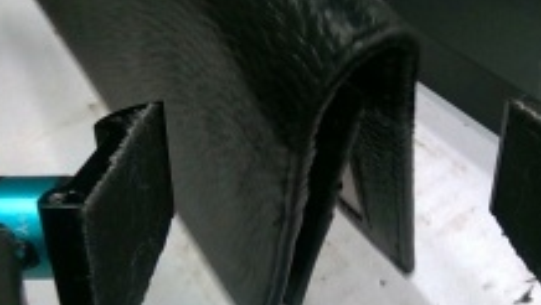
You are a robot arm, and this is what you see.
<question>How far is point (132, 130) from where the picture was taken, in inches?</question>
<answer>~3.6 in</answer>
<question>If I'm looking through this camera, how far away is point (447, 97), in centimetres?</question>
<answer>~27.0 cm</answer>
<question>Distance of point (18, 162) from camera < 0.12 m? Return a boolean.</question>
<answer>false</answer>
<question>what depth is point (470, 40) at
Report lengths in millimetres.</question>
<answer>~314 mm</answer>
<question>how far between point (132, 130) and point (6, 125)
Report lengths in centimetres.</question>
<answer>~22.3 cm</answer>
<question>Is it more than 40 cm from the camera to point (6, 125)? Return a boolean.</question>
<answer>false</answer>
